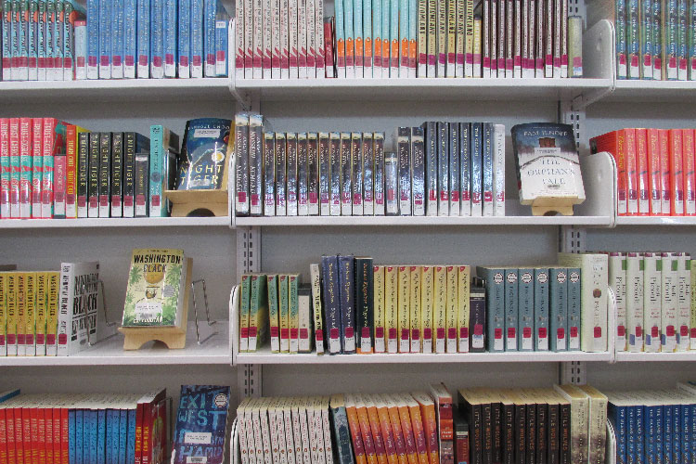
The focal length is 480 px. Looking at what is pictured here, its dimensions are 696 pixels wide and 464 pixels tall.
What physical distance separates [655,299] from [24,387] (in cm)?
233

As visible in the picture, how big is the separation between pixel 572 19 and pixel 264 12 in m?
1.03

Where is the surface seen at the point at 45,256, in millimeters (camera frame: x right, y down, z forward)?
(-1188, 97, 1873)

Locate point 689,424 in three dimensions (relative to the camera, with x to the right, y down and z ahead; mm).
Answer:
(1132, 637, 1576)

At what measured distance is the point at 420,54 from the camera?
62.0 inches

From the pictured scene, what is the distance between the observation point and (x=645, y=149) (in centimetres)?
158

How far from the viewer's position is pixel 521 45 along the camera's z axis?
1597mm

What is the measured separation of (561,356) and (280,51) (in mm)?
1343

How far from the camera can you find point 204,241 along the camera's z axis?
6.16 ft

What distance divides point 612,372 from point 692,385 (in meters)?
0.26

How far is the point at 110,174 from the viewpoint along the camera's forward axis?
1.54 meters

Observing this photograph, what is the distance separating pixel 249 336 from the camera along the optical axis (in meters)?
1.54

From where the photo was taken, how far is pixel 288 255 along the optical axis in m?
1.88

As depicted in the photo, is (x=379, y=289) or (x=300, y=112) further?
(x=300, y=112)

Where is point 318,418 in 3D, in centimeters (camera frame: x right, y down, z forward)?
(-10, 61, 156)

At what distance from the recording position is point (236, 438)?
1.54 metres

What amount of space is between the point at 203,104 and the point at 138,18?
0.38m

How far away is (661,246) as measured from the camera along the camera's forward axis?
1891 millimetres

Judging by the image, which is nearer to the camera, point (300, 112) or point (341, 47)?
point (341, 47)

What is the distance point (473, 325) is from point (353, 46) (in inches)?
39.2

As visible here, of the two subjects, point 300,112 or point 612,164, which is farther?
point 300,112
